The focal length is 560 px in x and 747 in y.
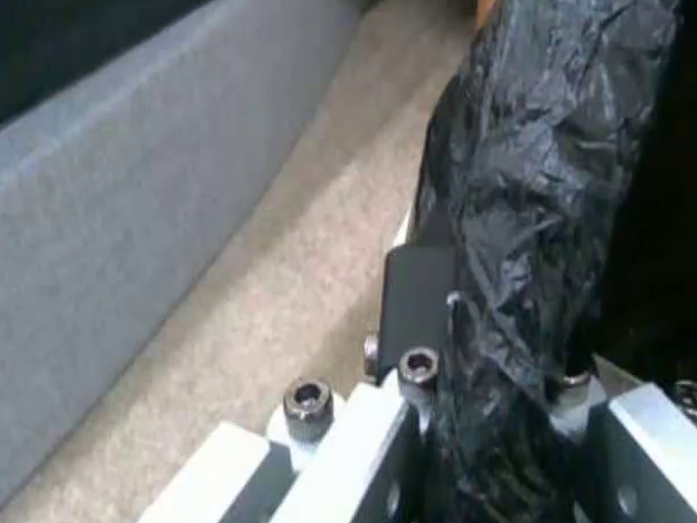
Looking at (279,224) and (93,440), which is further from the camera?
(279,224)

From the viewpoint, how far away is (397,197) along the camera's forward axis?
0.62m

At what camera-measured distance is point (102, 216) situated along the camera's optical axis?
1.495ft

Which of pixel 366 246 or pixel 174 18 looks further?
pixel 366 246

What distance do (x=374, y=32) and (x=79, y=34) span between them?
0.51 meters

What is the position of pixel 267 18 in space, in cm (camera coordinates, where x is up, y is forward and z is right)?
(18.7, 58.2, -8.1)

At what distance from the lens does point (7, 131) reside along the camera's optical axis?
1.322ft

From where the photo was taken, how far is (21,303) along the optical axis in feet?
1.37

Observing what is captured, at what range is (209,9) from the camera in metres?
0.51

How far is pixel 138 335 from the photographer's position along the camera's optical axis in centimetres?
51.6

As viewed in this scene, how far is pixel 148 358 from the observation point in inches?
20.54

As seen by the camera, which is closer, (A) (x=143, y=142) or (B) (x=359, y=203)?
(A) (x=143, y=142)

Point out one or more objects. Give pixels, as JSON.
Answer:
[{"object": "black liner", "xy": [547, 186]}]

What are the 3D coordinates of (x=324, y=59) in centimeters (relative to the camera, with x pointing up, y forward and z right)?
(20.0, 73.9, -2.9)

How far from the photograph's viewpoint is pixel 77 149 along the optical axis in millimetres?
424

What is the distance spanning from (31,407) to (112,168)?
14.4cm

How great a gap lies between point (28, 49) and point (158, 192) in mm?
132

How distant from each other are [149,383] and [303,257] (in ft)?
0.54
